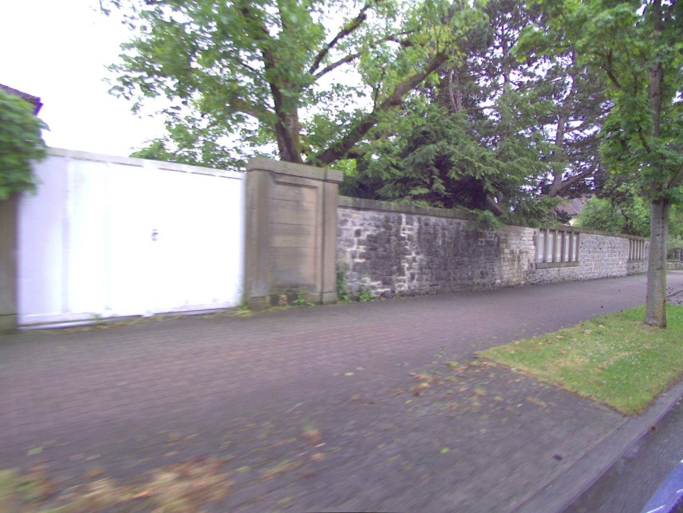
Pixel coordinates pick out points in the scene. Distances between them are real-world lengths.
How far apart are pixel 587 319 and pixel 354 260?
4.58 meters

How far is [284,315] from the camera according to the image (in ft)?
22.2

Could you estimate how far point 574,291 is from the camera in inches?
491

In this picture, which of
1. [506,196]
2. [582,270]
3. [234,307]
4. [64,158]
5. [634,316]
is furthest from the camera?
[582,270]

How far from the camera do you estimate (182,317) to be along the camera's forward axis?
20.6 ft

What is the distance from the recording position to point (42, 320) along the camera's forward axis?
5531 mm

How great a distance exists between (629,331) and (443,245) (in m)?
4.46

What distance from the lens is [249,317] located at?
6.59 meters

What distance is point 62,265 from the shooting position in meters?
5.65

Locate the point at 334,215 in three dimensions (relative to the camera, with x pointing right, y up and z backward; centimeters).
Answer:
(-13, 74, -802)

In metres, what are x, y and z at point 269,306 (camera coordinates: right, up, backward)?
(-1.20, -0.81, -7.16)

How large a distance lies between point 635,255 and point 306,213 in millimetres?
26322

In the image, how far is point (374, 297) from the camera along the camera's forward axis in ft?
29.6

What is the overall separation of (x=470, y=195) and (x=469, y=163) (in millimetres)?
2225

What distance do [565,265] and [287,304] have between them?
13.7 m

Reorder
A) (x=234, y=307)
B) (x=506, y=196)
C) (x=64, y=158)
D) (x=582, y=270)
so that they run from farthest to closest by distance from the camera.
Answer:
(x=582, y=270)
(x=506, y=196)
(x=234, y=307)
(x=64, y=158)

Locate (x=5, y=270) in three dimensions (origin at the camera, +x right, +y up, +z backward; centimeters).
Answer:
(-391, -15, -506)

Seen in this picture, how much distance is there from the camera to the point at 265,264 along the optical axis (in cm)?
713

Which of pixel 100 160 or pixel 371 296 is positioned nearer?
pixel 100 160

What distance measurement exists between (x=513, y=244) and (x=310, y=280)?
8.27 m

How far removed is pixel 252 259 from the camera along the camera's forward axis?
7.03 m

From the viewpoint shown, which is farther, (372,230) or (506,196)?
(506,196)

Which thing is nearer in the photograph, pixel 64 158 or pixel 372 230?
pixel 64 158
